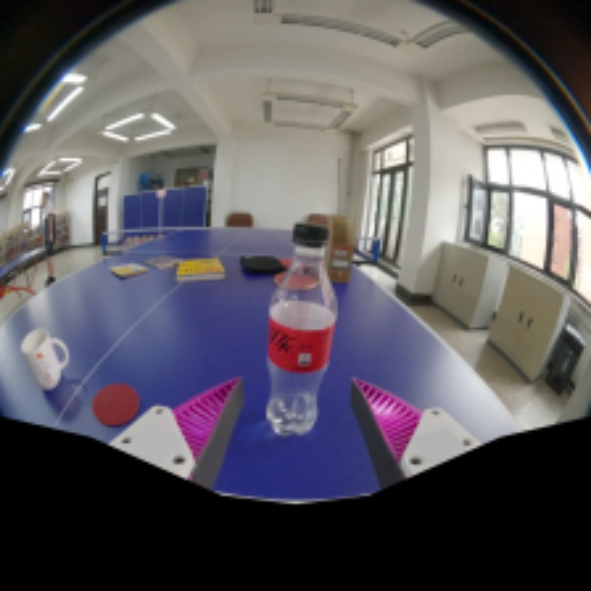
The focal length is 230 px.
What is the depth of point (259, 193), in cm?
599.6
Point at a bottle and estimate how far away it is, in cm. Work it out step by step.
Position in the image: (302, 310)
Opposite edges: (269, 328), (332, 331)
Apparent span = √((332 − 269)² + (331 − 328)²) = 63 px
Physical span ≈ 5.6 cm
Depth = focal length × physical span / apparent span = 230 × 5.6 / 63 = 20.4 cm
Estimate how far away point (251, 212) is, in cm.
616.5
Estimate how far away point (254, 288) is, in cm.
75.2
